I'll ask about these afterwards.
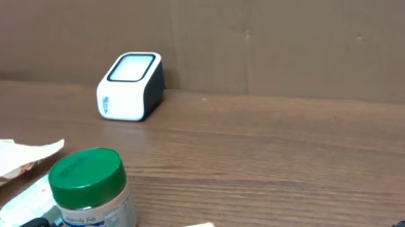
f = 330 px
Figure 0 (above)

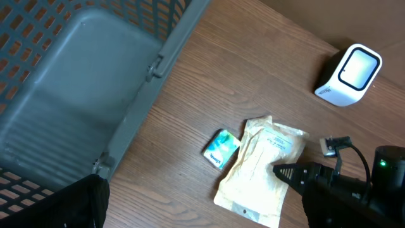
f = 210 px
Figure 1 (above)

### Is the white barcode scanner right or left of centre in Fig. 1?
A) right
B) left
A

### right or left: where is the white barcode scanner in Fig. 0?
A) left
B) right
A

